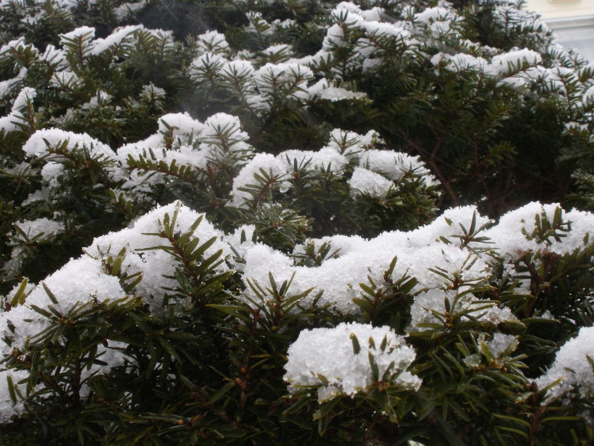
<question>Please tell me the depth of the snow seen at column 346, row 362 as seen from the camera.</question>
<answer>362 mm</answer>
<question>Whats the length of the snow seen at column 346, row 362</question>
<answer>75 mm</answer>
